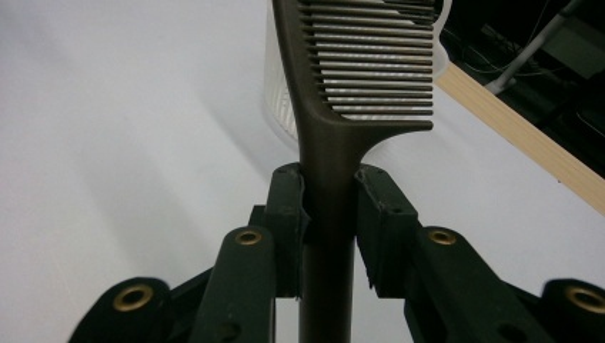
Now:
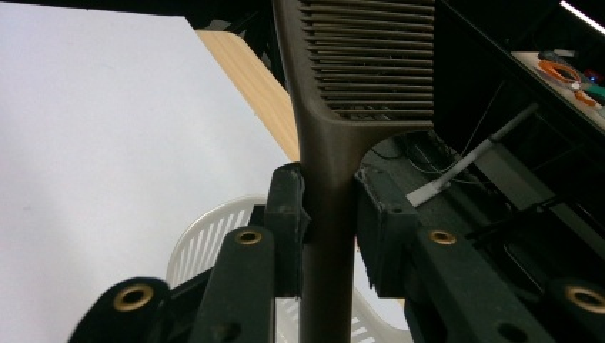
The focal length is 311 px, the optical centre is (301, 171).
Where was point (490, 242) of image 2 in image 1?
[559, 114]
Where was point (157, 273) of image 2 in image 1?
[254, 70]
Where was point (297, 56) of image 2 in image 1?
moved
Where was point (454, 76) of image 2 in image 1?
out of view
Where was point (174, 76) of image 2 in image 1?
out of view
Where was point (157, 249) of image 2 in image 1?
[250, 58]
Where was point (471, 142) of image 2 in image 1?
[538, 26]
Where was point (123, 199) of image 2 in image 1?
[219, 32]
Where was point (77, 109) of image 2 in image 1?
out of view
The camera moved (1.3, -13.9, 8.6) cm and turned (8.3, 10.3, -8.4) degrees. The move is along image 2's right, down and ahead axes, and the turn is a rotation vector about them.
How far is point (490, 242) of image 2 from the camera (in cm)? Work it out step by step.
In image 1: (559, 114)
Lens distortion: small
Corrected for the turn = (559, 114) rotated by (-8.3, -10.3, 8.4) degrees = (476, 193)
Disparity in y = 193 - 242 = -49 px
Pixels from centre = 193 - 171 = 22 px
Depth = (focal length * move down - pixels from centre * move ahead) / disparity = (311 * (-13.9) - 22 * 8.6) / (-49) = (-4322.9 - 189.2) / (-49) = -4512.1 / (-49) = 92.1 cm
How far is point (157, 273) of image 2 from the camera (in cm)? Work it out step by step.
In image 1: (254, 70)
Lens distortion: small
Corrected for the turn = (254, 70) rotated by (-8.3, -10.3, 8.4) degrees = (210, 105)
Disparity in y = 105 - 273 = -168 px
Pixels from centre = 105 - 171 = -66 px
Depth = (focal length * move down - pixels from centre * move ahead) / disparity = (311 * (-13.9) - (-66) * 8.6) / (-168) = (-4322.9 - (-567.6)) / (-168) = -3755.3 / (-168) = 22.4 cm
